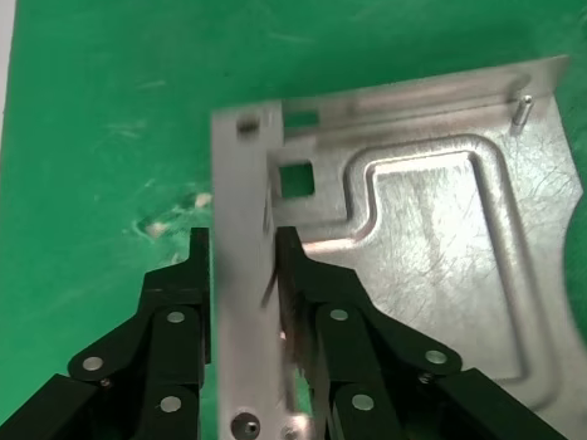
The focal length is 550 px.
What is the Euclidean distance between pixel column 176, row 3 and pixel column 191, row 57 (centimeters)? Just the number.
3.3
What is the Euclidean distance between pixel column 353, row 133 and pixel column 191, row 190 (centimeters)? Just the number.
7.3
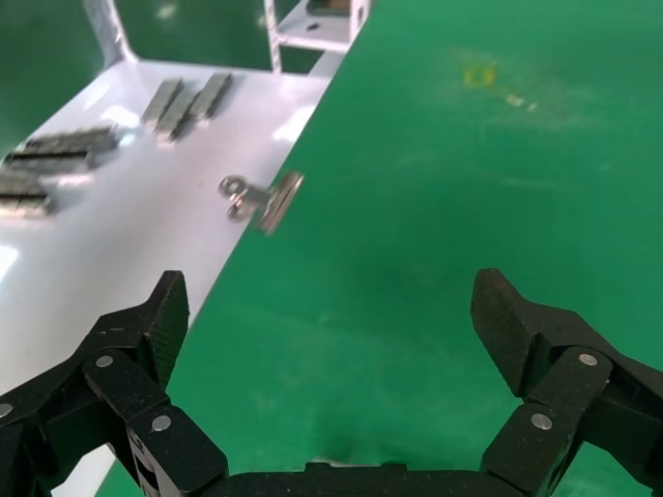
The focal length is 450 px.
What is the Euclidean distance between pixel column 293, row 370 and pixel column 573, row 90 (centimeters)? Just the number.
37.8
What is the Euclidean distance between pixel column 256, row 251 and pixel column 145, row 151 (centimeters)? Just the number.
33.0
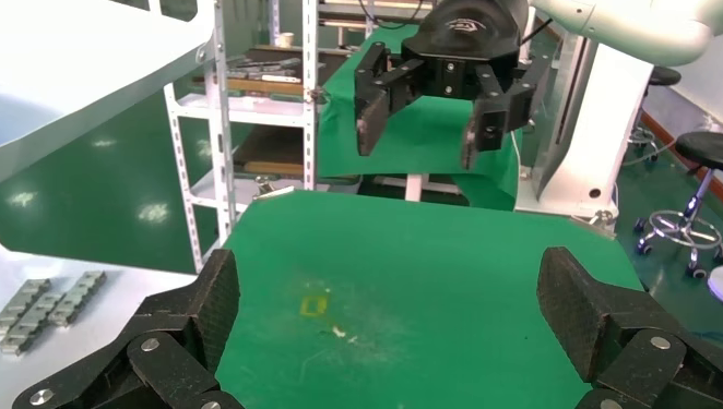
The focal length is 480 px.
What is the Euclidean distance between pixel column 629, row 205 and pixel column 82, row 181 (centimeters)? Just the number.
290.4
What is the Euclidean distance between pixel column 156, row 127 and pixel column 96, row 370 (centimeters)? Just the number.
315.8
